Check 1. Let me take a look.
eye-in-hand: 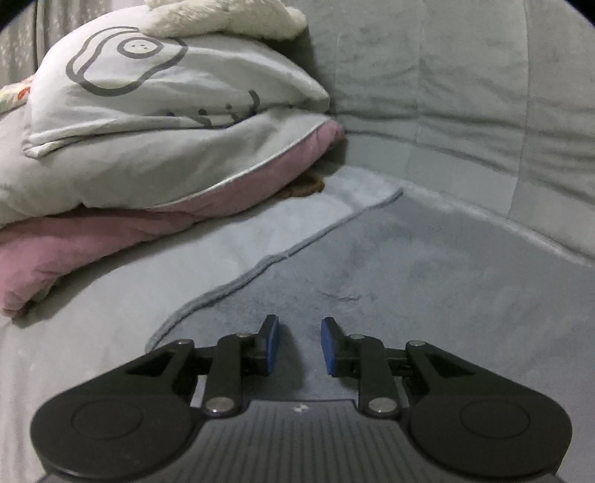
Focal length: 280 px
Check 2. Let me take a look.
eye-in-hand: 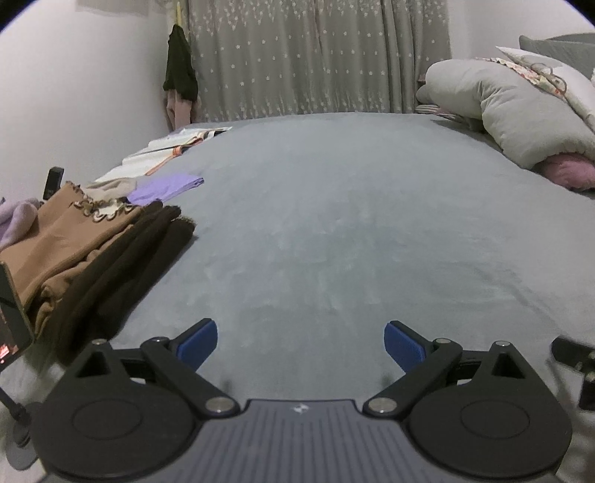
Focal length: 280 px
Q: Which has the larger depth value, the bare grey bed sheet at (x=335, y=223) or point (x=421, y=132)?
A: point (x=421, y=132)
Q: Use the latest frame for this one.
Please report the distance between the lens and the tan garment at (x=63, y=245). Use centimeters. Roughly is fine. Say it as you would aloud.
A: twenty-five centimetres
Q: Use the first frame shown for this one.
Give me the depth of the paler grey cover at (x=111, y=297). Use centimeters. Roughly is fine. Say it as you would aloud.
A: twenty centimetres
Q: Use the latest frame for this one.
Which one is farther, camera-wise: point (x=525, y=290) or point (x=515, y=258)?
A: point (x=515, y=258)
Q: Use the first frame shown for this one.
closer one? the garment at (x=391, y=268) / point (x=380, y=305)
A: point (x=380, y=305)
